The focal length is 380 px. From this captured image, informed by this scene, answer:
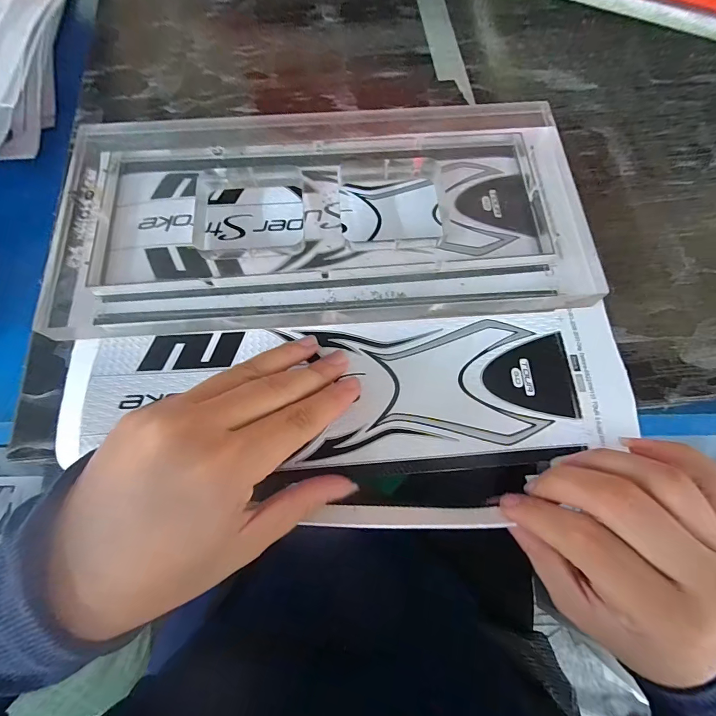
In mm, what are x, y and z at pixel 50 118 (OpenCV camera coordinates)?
(-257, -200, 315)

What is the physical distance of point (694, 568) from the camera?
0.15 m

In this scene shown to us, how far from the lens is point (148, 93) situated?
0.29m

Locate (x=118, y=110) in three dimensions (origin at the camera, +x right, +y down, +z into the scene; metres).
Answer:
(-0.185, -0.191, 0.290)

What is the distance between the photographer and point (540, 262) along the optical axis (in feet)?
0.76

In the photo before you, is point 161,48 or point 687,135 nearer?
point 687,135

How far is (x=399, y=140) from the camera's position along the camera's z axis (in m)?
0.25

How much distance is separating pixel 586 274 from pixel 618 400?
0.247ft

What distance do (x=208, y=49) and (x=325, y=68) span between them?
101 millimetres

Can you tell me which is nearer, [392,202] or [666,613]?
[666,613]

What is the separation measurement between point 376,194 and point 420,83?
12.1 centimetres

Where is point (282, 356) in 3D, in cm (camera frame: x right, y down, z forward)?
(-4.1, -0.1, 20.1)

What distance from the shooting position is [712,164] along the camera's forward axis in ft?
0.89

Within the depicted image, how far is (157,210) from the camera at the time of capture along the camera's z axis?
24.1cm

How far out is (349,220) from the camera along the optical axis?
251mm

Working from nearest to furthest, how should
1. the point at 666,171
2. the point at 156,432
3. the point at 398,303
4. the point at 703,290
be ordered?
1. the point at 156,432
2. the point at 398,303
3. the point at 703,290
4. the point at 666,171

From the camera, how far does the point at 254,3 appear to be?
332 mm

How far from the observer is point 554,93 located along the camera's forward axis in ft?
0.96

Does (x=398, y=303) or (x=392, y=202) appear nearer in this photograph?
(x=398, y=303)

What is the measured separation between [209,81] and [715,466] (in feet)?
1.34

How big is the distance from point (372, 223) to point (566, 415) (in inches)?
6.58

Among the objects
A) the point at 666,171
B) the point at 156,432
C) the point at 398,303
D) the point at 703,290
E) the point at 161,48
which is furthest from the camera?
the point at 161,48

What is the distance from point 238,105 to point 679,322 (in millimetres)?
343
